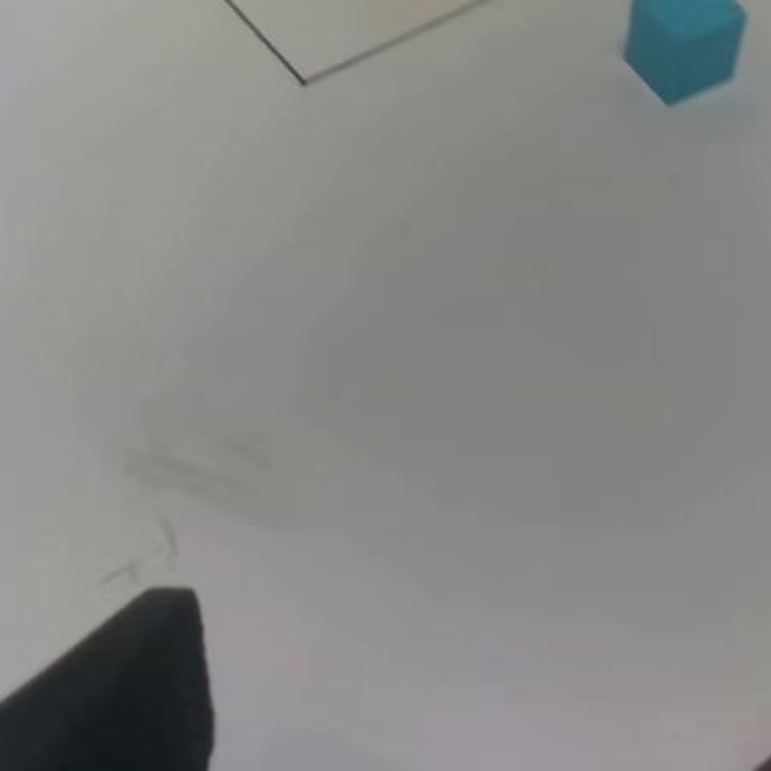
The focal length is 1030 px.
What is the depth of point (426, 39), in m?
0.517
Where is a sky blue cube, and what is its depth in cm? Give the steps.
Position in the image: (685, 38)
Edges: (626, 60), (743, 8)
Span in the image = √((743 - 626)² + (60 - 8)²) = 128 px
Actual span ≈ 5.8 cm
Distance from the camera = focal length × actual span / span in the image = 1030 × 5.8 / 128 = 46.7 cm
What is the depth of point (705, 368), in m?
0.413
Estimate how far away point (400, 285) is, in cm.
43.9
